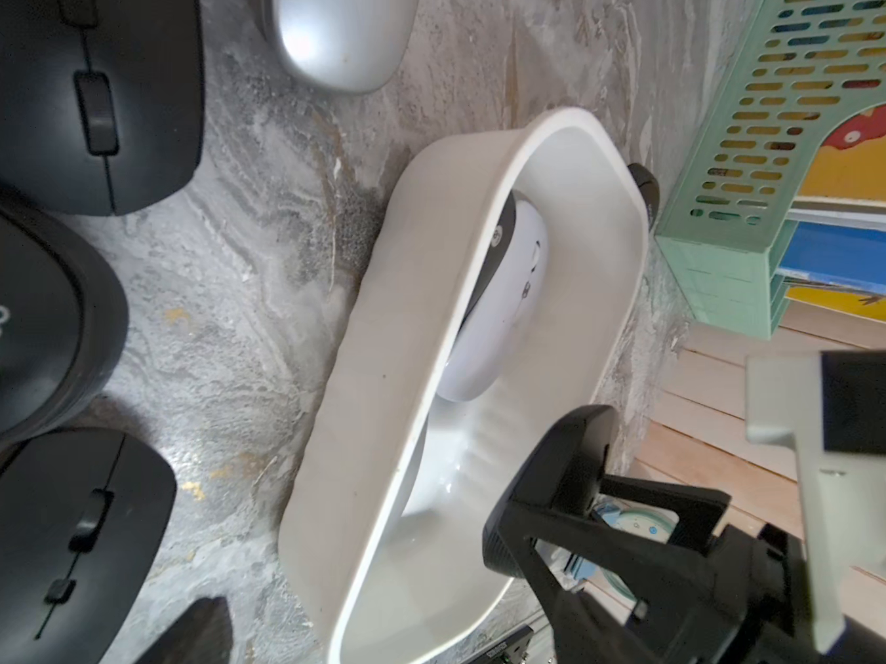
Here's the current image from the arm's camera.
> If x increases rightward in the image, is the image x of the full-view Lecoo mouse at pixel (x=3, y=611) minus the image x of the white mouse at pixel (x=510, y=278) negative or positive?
negative
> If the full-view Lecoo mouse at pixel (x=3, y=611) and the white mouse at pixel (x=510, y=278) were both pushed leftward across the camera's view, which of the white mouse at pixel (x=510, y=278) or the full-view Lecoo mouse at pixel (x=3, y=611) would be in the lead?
the full-view Lecoo mouse
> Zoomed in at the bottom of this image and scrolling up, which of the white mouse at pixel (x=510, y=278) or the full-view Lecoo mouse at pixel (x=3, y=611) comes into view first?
the full-view Lecoo mouse
